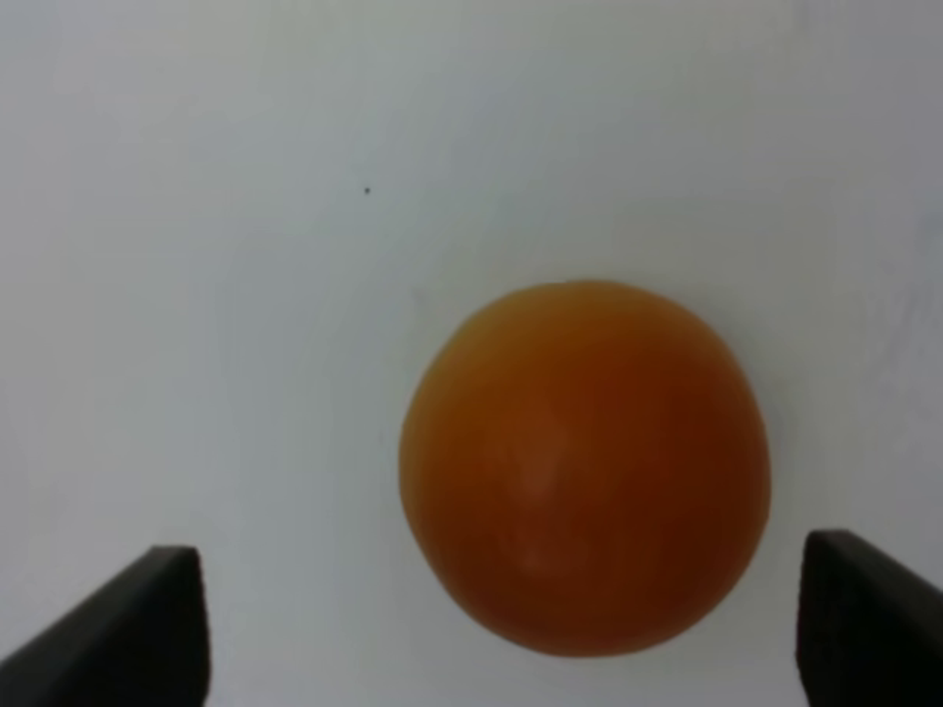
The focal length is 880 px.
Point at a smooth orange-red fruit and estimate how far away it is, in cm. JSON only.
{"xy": [584, 463], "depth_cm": 13.6}
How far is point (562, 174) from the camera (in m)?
0.173
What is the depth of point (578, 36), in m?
0.167
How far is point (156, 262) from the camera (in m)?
0.184
